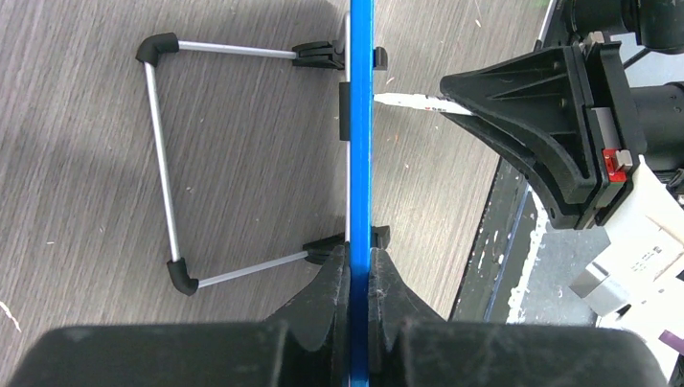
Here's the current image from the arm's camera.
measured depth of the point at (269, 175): 30 cm
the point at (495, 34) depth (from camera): 41 cm
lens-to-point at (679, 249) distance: 18 cm
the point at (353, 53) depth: 10 cm
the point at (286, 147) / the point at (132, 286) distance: 14 cm
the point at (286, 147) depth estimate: 31 cm
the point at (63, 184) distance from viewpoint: 23 cm
